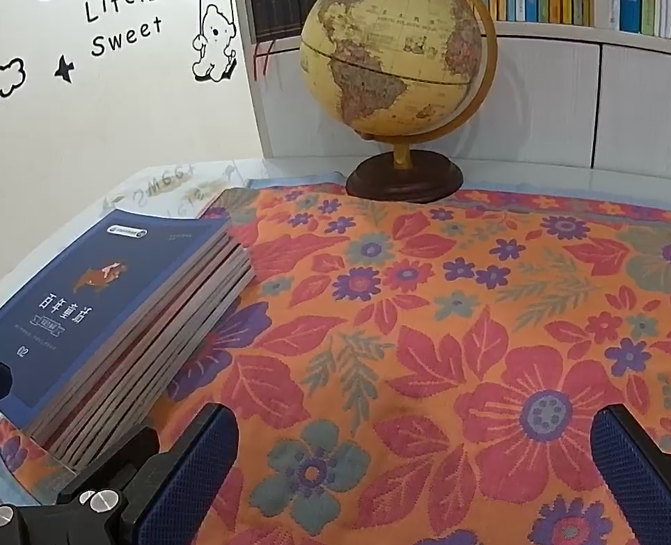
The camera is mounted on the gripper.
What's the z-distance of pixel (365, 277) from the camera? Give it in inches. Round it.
Estimated at 14 in.
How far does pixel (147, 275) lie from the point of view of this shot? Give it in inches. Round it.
I'd say 12 in.
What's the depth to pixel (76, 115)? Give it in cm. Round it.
Looks like 135 cm.
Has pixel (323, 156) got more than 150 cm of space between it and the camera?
no
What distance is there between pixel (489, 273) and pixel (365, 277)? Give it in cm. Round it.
~10 cm
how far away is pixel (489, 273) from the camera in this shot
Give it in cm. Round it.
That's 32 cm.
